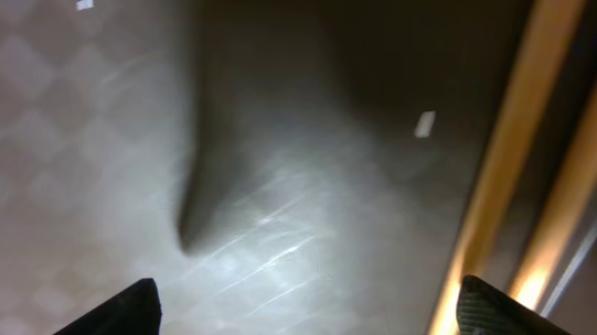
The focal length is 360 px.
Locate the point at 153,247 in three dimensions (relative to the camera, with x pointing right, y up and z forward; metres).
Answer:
(-0.046, -0.025, 0.114)

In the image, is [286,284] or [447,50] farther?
[286,284]

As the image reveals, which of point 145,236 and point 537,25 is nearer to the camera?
point 537,25

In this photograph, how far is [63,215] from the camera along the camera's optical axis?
0.112 metres

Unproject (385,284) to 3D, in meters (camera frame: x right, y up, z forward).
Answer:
(0.028, -0.038, 0.113)

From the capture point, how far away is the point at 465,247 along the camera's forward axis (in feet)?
0.341

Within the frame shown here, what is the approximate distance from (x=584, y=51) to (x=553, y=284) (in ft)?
0.232

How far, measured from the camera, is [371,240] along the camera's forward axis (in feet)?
0.348

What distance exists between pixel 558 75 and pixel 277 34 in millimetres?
66

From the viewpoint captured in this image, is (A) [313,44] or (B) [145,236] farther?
(B) [145,236]

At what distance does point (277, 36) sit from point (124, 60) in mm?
38

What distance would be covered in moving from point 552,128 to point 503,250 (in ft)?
0.127

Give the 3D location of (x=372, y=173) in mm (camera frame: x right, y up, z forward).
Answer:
(20, -2, 97)

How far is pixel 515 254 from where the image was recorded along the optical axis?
104 millimetres

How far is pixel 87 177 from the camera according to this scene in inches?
4.13

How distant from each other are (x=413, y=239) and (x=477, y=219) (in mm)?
19

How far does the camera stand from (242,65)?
0.087 m

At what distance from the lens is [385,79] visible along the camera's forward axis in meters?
0.086

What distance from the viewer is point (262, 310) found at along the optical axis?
123 millimetres

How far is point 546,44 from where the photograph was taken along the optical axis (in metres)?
0.078

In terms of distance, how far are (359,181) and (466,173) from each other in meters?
0.029
